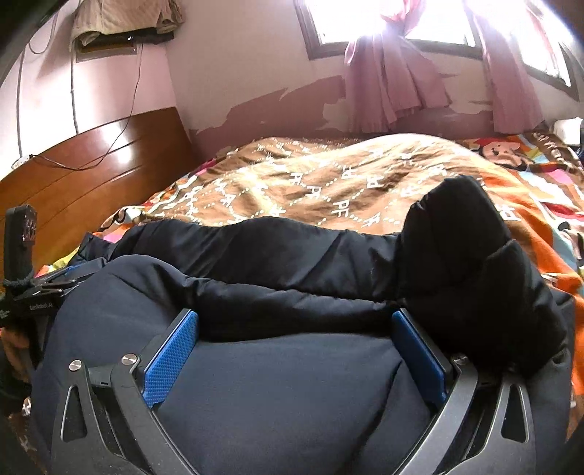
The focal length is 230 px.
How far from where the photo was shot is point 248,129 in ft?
3.645

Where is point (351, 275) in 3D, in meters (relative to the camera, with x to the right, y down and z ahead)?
(0.031, 0.016, 0.117)

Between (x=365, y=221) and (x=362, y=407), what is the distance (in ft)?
0.778

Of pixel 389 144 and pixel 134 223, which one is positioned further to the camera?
pixel 134 223

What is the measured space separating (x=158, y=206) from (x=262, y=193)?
18.20 inches

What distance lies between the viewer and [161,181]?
3.345 ft

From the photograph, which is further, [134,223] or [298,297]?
[134,223]

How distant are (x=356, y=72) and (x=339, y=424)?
42.05 inches

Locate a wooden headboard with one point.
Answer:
[91, 175]

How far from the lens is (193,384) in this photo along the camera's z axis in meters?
0.079

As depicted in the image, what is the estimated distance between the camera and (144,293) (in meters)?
0.118

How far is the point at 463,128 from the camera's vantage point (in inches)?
27.43

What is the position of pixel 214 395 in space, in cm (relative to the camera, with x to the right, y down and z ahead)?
(-3.4, 6.4, 7.6)

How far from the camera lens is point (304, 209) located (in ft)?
1.129

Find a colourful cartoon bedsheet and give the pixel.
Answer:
[529, 171]

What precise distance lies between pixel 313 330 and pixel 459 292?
0.240 feet

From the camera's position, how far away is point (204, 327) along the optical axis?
11.3cm

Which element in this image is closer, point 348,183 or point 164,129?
point 348,183

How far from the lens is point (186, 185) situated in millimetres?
738
